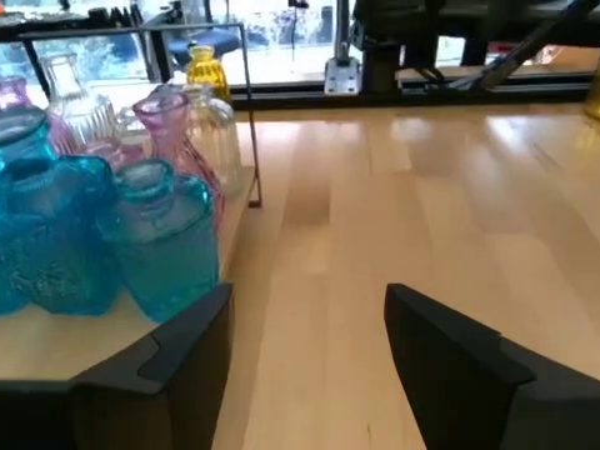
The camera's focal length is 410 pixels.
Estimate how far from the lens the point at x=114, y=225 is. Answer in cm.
20.7 centimeters.

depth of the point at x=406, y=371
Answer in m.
0.094 meters.

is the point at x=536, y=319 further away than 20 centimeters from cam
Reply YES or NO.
YES.

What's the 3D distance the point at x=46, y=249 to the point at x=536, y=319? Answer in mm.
329 millimeters.

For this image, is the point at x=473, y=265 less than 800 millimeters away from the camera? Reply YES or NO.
YES.

